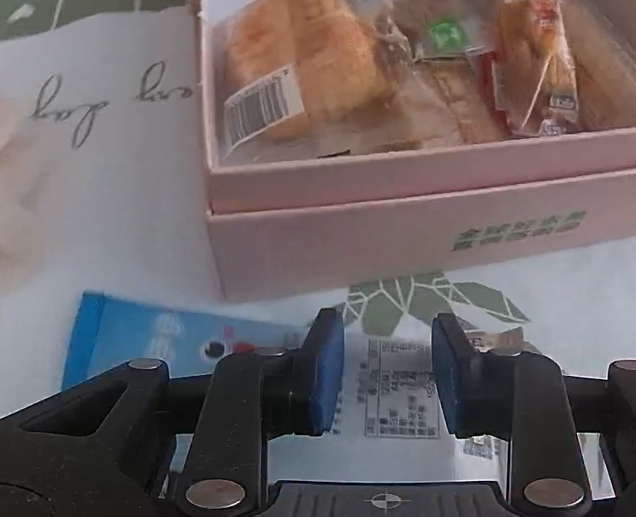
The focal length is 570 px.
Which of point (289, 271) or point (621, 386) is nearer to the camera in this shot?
point (621, 386)

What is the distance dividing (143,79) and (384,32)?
0.355 ft

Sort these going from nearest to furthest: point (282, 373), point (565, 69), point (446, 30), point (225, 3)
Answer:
1. point (282, 373)
2. point (565, 69)
3. point (446, 30)
4. point (225, 3)

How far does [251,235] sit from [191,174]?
0.233ft

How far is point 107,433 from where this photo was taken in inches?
2.95

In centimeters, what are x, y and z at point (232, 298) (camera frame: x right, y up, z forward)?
(-2.8, -1.3, 18.7)

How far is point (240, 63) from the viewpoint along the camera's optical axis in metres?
0.197

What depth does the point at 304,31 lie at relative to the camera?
0.653 ft

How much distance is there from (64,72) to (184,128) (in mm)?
74

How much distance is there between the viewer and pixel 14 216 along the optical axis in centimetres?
18.9

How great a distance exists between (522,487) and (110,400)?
0.063 m

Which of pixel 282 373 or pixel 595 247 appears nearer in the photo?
pixel 282 373

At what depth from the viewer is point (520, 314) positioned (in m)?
0.189

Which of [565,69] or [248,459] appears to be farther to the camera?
[565,69]

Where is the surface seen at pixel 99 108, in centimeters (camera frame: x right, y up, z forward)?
(-9.6, 6.2, 23.0)

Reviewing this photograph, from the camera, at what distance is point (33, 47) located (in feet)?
0.817

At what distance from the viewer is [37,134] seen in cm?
22.3

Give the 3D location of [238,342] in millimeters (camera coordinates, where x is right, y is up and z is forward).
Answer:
(-26, -27, 183)

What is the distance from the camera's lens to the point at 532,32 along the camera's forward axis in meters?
0.197

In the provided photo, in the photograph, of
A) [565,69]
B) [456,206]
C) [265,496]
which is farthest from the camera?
[565,69]

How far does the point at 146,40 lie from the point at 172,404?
21.2cm

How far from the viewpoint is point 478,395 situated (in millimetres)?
98

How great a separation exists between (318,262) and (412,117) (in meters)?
0.061
